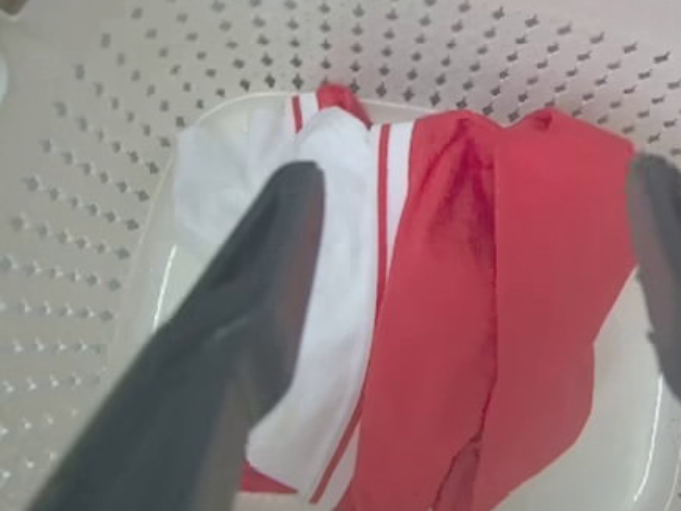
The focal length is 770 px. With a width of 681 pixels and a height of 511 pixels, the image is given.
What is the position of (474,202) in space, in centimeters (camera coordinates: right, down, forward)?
(5.0, -2.0, 29.3)

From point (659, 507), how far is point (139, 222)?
0.257 m

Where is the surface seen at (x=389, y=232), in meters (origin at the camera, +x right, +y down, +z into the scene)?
(0.019, -0.009, 0.308)

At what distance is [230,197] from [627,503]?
0.729 feet

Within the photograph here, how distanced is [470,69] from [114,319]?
0.586 ft

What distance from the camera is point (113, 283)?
34.5cm

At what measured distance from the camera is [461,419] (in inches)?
11.07

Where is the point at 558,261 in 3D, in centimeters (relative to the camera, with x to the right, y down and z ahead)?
(7.9, 0.3, 27.7)

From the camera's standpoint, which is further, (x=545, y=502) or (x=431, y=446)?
(x=545, y=502)

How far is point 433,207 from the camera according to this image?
0.297 meters

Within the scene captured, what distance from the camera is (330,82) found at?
0.341m

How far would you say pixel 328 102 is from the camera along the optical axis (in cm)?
34.3

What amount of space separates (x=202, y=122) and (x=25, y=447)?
0.146 metres

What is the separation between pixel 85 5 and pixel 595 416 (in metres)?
0.267

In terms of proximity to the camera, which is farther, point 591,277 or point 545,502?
point 545,502

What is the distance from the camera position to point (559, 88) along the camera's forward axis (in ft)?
0.974

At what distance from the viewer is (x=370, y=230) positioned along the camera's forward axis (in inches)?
12.19

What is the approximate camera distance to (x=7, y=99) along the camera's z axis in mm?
238

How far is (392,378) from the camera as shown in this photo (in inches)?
11.64

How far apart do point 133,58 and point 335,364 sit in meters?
0.135
